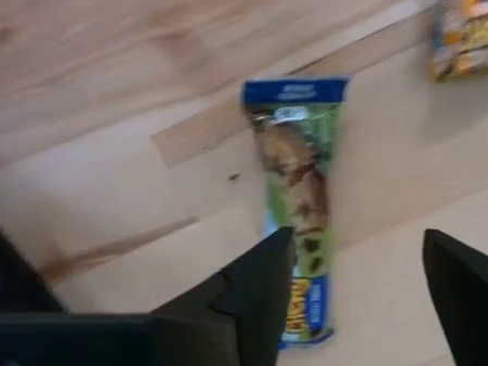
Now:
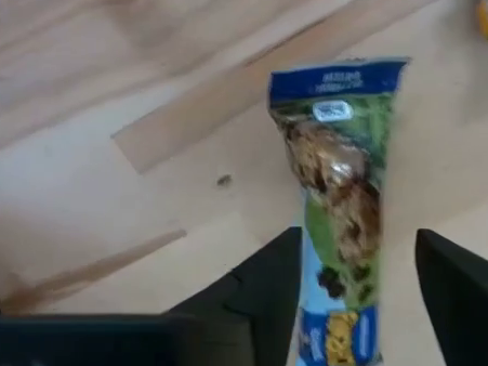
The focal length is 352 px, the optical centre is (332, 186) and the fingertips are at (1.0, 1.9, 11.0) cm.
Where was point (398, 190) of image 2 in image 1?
[363, 193]
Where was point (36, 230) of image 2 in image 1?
[79, 209]
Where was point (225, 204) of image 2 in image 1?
[233, 197]
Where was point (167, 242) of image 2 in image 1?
[182, 225]
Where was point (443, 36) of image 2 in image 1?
[409, 77]
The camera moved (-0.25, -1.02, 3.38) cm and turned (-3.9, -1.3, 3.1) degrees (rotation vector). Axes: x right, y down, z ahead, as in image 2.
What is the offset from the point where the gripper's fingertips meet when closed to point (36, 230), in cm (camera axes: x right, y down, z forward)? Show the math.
Same point in image 1: (79, 209)
Lens distortion: small
With the camera's turn undone = (79, 209) rotated by (3.9, 1.3, -3.1) degrees = (93, 198)
Parallax in x = 93 - 36 = 57 px
Pixels from centre = 93 - 332 = -239 px
Depth = (focal length · move right - pixels from centre · move ahead) / parallax = (352 · (-0.25) - (-239) · 3.38) / 57 = (-88 - (-807.82)) / 57 = 719.82 / 57 = 12.6 cm
Right of the camera ≈ -10.8 cm
Down from the camera ≈ 1.6 cm
Offset = (right, down, depth) - fingertips = (-10.8, 1.6, 12.6) - (1.0, 1.9, 11.0) = (-11.8, -0.3, 1.6) cm
Is that point where the fingertips would close? no
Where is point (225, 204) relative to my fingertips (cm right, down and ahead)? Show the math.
Same point in image 1: (233, 197)
Lens distortion: small
With the camera's turn undone = (233, 197) rotated by (3.9, 1.3, -3.1) degrees = (242, 178)
Parallax in y = 178 - 204 = -26 px
Pixels from centre = 178 - 186 = -8 px
Depth = (focal length · move down - pixels from centre · move ahead) / parallax = (352 · (-1.02) - (-8) · 3.38) / (-26) = (-359.04 - (-27.04)) / (-26) = -332 / (-26) = 12.8 cm
Right of the camera = (x - centre x) · depth / focal length = (225 - 332) · 12.8 / 352 = -3.9 cm
Down from the camera = (y - centre y) · depth / focal length = (204 - 186) · 12.8 / 352 = 0.7 cm
Offset = (right, down, depth) - fingertips = (-3.9, 0.7, 12.8) - (1.0, 1.9, 11.0) = (-4.9, -1.2, 1.8) cm
Is that point where the fingertips would close? no
